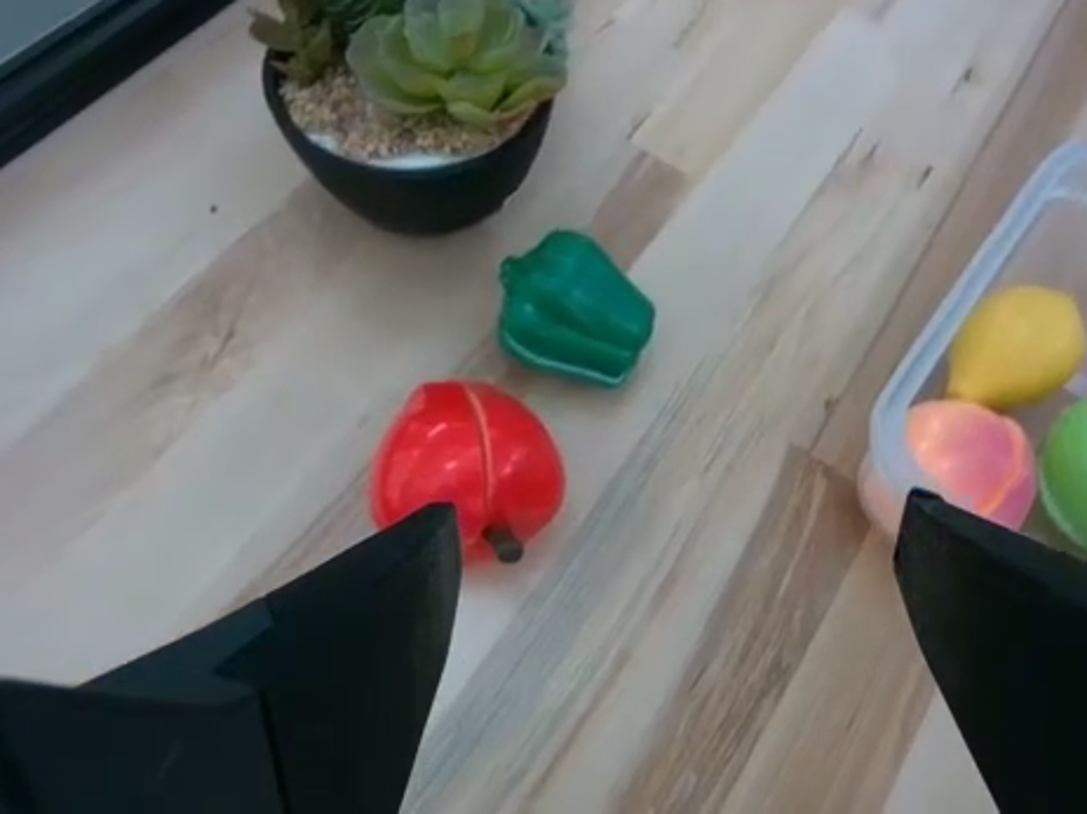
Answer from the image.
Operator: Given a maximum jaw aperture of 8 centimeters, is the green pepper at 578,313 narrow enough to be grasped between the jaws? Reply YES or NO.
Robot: YES.
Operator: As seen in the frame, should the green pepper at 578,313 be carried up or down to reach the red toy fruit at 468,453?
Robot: Down.
